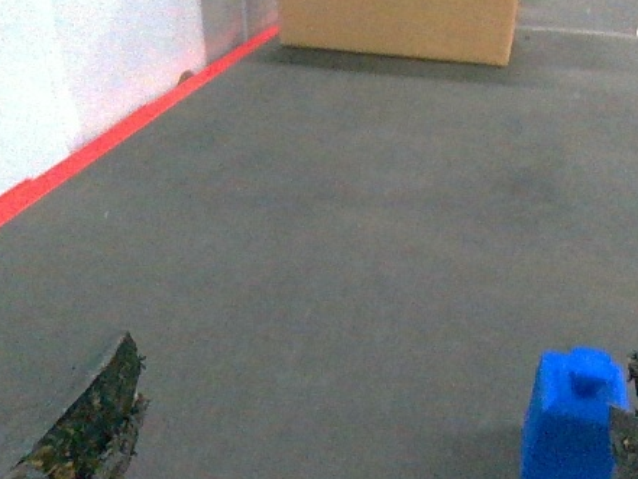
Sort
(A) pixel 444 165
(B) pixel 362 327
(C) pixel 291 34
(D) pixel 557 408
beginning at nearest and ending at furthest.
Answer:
1. (D) pixel 557 408
2. (B) pixel 362 327
3. (A) pixel 444 165
4. (C) pixel 291 34

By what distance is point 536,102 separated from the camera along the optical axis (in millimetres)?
922

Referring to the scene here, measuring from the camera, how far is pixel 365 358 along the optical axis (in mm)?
444

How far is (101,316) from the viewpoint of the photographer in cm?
49.2

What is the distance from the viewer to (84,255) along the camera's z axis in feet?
1.870

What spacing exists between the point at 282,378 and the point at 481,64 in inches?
33.79

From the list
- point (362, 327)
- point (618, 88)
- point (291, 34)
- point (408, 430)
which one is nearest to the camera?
point (408, 430)

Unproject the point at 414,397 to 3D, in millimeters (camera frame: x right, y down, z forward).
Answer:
(67, 111, 410)

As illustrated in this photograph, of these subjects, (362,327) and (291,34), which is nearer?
(362,327)

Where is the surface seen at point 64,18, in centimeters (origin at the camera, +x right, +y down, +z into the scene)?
(-32.1, -28.0, 74.4)

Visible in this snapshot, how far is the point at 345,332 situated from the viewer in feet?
1.538

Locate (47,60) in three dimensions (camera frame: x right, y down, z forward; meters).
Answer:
(-0.335, -0.222, 0.729)

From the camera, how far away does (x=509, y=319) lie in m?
0.478

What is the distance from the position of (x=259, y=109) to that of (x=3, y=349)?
550 mm

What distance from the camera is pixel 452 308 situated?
491mm

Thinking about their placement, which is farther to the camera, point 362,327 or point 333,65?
point 333,65

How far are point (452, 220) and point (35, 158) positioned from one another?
0.514 meters

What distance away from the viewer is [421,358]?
0.442 m

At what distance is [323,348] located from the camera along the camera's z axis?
1.491ft

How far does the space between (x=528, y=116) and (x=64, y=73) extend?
65.6 cm

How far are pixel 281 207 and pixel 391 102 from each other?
37.0 centimetres

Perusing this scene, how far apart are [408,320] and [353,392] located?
0.091 m
